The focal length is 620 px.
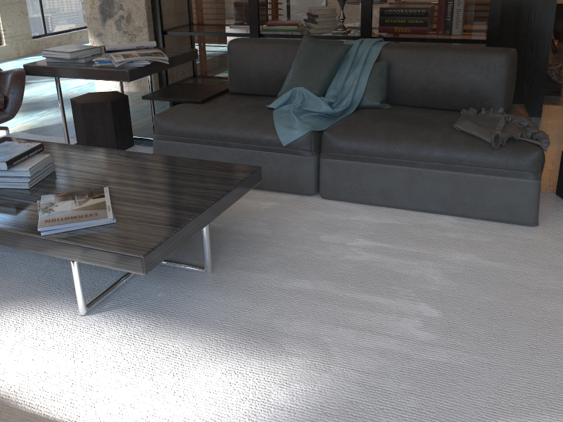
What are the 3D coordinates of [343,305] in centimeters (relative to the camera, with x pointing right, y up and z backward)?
(22, -34, -223)

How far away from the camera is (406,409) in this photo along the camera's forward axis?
174cm

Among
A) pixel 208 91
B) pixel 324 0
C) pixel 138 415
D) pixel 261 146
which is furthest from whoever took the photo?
pixel 324 0

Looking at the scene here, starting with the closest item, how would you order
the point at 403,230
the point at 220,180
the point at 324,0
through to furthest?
the point at 220,180 → the point at 403,230 → the point at 324,0

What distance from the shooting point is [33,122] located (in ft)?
15.5

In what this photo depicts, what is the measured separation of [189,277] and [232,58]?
5.72ft

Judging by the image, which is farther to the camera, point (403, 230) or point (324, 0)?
point (324, 0)

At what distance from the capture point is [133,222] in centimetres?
218

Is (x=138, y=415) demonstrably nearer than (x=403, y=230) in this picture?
Yes

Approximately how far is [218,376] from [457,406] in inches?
27.5

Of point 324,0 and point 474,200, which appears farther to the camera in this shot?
point 324,0

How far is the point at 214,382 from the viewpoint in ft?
6.11

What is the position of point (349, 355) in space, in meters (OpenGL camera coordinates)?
(0.21, -0.46, -1.97)

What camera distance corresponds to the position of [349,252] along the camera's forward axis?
2.60 metres

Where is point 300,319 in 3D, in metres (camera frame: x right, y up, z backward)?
(0.07, -0.38, -2.16)

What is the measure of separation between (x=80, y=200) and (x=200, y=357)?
0.79 m

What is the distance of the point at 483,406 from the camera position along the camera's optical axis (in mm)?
1745

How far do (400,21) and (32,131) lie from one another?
2.94 metres

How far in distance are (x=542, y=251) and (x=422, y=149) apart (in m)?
0.68

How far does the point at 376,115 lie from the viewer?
123 inches

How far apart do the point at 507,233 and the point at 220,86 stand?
6.65 ft

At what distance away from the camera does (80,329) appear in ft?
6.97

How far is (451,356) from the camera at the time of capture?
1.95m
